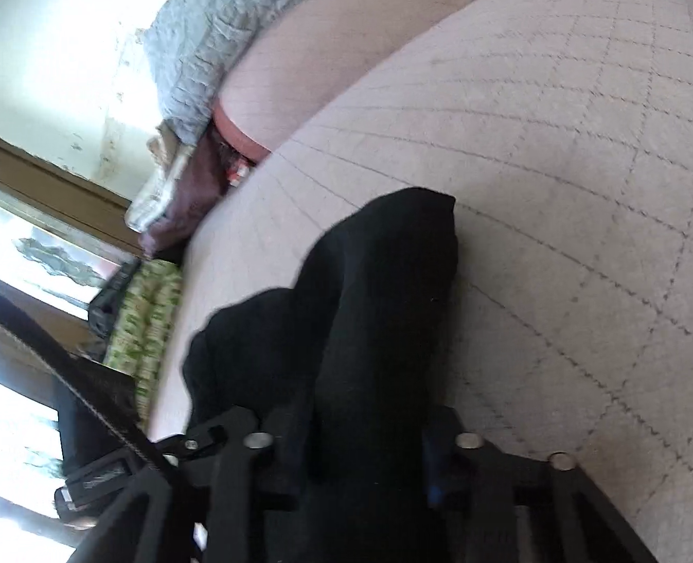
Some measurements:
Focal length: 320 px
Where along the depth axis is the surface at (396,521), counting from the camera?
Options: 0.16 metres | 0.08 metres | 0.66 metres | 0.32 metres
-> 0.08 metres
Determine whether the green patterned cloth at (148,324) is positioned at a distance of less than 0.4 metres from the camera.
Options: Yes | No
-> No
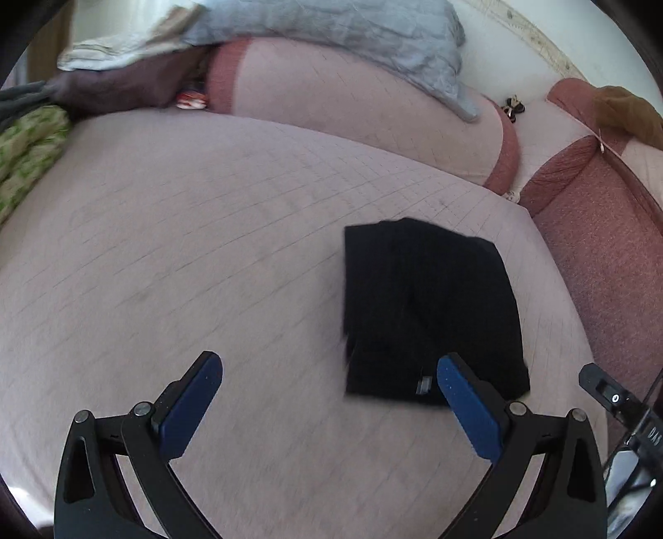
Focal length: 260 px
Where along the depth axis is the surface at (288,222), counting from the camera?
Options: 0.52 metres | 0.28 metres
-> 0.28 metres
Determine whether the bed at (207,248) is positioned at a distance of less than 0.6 metres from the camera.
Options: Yes | No
-> Yes
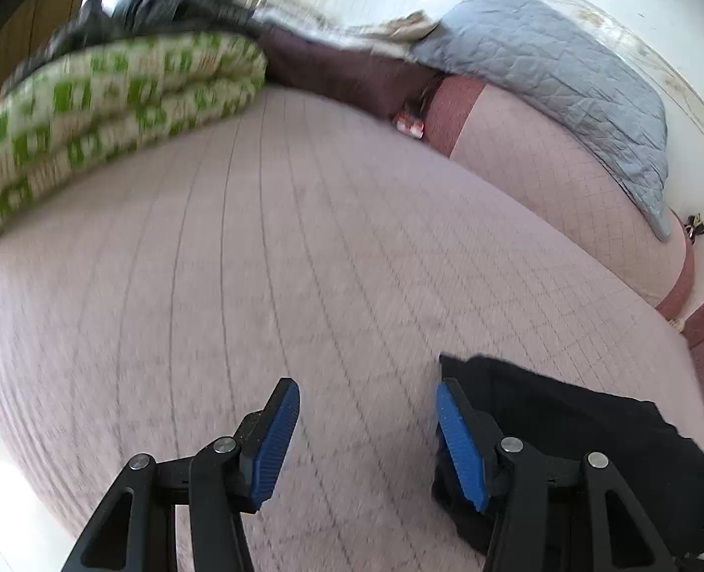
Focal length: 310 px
Where along the depth axis is the bed at (251,288), counting from the camera?
Options: 0.09 metres | 0.02 metres | 0.20 metres | 0.04 metres
-> 0.20 metres
Determine whether the surface at (529,297) is positioned at a distance of less than 0.2 metres from the camera.
Options: No | Yes
-> No
